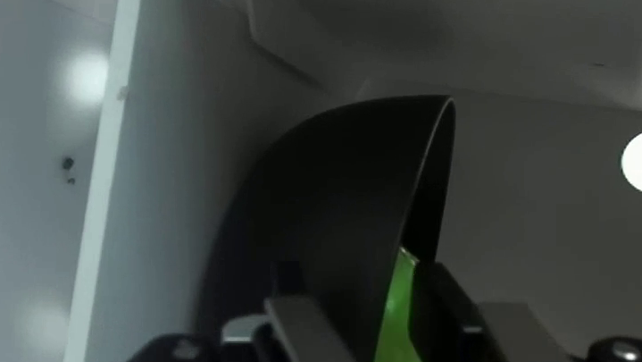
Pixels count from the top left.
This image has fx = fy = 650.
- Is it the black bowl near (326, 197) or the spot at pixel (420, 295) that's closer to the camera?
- the spot at pixel (420, 295)
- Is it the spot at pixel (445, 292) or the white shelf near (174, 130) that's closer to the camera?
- the spot at pixel (445, 292)
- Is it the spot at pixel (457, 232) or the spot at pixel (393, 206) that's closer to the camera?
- the spot at pixel (393, 206)
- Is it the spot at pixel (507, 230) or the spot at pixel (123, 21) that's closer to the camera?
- the spot at pixel (123, 21)
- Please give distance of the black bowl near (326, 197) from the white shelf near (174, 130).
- 5.1 cm
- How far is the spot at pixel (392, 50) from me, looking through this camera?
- 31.5 cm
